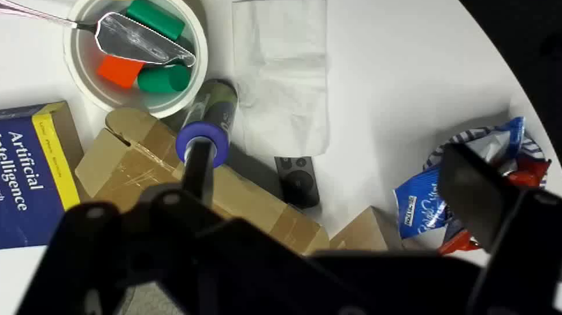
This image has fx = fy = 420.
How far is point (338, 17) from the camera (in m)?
0.485
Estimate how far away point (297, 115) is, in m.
0.526
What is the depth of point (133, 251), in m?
0.111
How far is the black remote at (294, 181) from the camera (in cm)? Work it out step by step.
Real size ≈ 4.5 cm
Edge pixels: (281, 184), (314, 177)
Size in the image = sqrt((314 - 281)^2 + (184 - 177)^2) = 34 px
Distance = focal length * real size / size in the image = 420 * 4.5 / 34 = 55.6 cm
